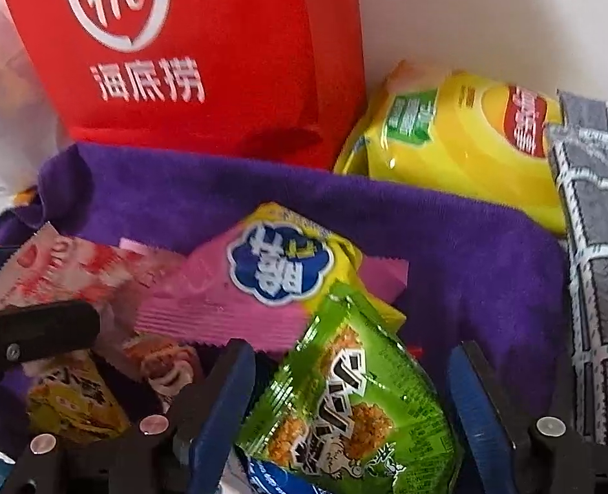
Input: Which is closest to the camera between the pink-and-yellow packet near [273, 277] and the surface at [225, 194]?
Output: pink-and-yellow packet near [273, 277]
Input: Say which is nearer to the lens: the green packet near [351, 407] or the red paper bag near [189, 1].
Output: green packet
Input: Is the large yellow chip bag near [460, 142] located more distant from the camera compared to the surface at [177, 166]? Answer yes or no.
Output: No
